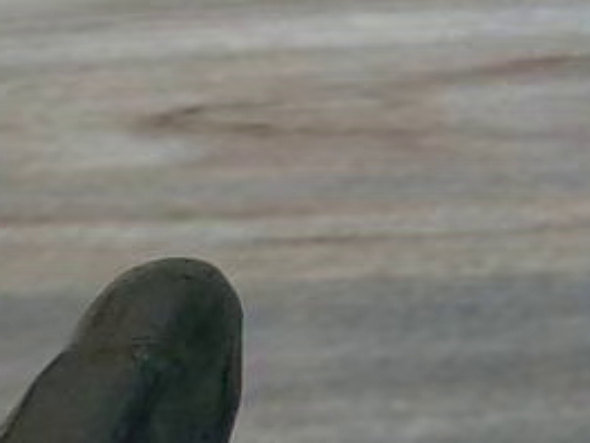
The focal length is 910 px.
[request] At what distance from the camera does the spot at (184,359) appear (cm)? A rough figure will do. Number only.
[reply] 8
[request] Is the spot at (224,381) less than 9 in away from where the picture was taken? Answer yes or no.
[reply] Yes.
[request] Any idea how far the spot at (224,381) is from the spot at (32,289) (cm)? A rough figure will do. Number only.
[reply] 9
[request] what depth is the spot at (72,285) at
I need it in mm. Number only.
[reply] 177
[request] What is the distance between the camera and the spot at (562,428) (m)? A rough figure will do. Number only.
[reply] 0.14
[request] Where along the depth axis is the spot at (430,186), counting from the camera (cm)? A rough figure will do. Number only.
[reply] 19
